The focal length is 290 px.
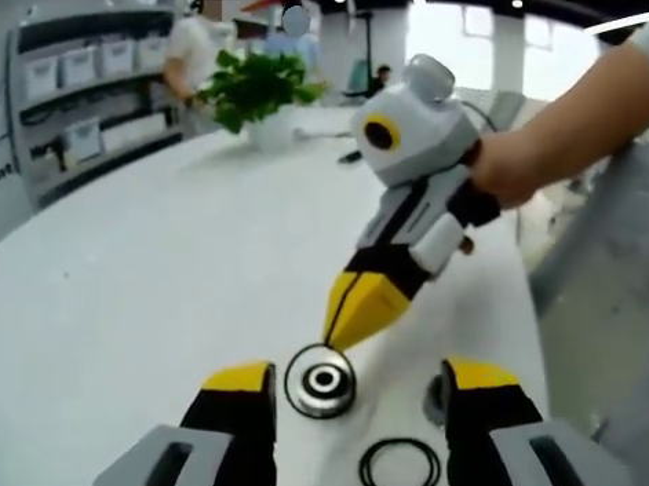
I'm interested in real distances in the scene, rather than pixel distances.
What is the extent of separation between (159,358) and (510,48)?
5624 millimetres

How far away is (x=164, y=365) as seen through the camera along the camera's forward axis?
208 mm

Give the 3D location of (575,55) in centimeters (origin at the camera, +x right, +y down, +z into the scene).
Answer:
(418.3, -318.6, 278.8)

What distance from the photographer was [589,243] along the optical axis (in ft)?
0.66

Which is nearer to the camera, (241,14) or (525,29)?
(241,14)

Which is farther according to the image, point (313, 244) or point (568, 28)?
point (568, 28)

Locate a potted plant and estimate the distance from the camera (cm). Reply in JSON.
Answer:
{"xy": [251, 90], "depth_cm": 67.8}

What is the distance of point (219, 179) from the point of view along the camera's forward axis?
0.61 m

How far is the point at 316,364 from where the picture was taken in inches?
7.46

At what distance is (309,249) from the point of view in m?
0.35

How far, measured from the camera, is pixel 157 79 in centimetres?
207.5

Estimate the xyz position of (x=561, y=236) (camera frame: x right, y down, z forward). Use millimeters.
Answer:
(252, -4, 239)

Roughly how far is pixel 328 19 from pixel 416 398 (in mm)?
5599

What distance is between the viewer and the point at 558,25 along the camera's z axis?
268.1 cm

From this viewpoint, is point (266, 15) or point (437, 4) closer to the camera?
point (266, 15)

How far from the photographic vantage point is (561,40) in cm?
280.4

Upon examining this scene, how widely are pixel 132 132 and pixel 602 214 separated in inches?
107.77

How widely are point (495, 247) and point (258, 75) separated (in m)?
0.68
